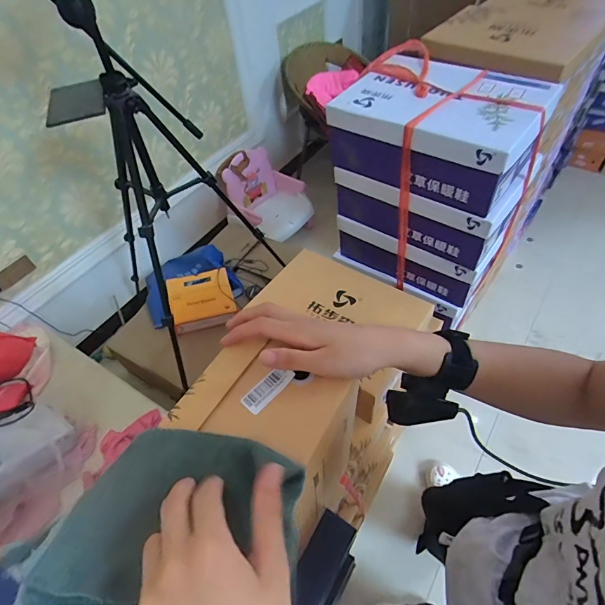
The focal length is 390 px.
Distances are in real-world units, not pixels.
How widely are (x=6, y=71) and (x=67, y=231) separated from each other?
0.522 meters

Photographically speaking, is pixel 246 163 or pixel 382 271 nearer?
pixel 382 271

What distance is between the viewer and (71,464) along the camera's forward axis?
3.424 feet

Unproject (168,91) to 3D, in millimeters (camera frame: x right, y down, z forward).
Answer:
(-549, -861, 1598)

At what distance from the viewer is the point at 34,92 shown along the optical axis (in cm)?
121.0

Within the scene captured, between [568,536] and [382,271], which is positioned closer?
[568,536]

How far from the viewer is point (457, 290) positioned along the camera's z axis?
82.3 centimetres

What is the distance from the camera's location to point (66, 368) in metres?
1.181

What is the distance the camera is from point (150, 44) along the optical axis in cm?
152.7

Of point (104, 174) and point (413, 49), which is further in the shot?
point (104, 174)

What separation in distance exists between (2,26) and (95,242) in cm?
71.1

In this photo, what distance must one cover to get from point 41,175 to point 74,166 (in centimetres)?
11.0

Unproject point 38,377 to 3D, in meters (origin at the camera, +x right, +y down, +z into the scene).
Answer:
(-0.822, 0.235, 1.218)

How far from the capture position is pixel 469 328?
1730 millimetres

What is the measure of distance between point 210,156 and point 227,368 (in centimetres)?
171.9

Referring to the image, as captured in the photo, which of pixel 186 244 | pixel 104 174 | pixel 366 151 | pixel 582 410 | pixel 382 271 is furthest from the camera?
pixel 186 244

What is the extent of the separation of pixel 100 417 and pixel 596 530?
118.8cm

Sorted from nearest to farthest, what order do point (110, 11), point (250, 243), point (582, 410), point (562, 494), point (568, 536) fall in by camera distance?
point (568, 536) < point (582, 410) < point (562, 494) < point (110, 11) < point (250, 243)

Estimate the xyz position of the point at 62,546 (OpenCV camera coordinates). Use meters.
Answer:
(-0.155, 0.157, 0.252)

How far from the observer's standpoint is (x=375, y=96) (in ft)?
2.333

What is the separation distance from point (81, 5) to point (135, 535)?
928mm

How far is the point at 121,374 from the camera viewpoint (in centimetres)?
166.4

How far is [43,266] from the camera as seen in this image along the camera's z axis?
4.702 ft
